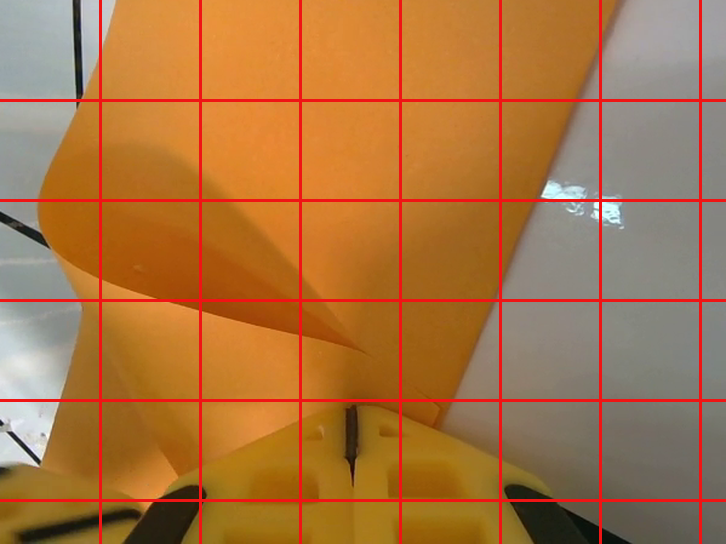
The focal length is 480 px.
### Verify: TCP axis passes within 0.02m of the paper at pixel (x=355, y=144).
no

